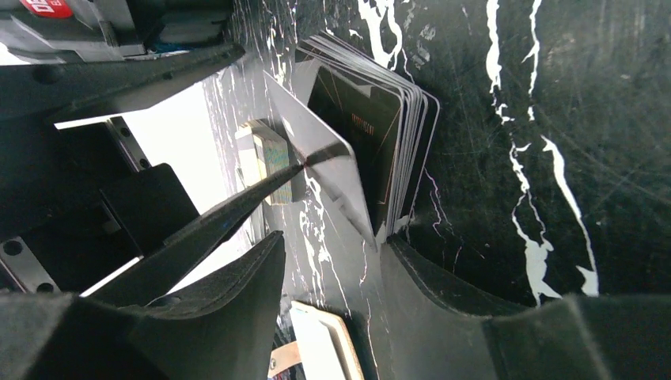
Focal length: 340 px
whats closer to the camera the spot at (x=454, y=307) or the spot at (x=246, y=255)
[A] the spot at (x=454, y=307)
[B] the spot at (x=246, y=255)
A
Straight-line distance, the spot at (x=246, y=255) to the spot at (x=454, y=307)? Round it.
3 inches
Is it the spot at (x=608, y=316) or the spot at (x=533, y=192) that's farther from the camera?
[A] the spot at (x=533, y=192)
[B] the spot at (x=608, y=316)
A
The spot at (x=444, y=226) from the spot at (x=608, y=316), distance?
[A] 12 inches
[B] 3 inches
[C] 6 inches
B
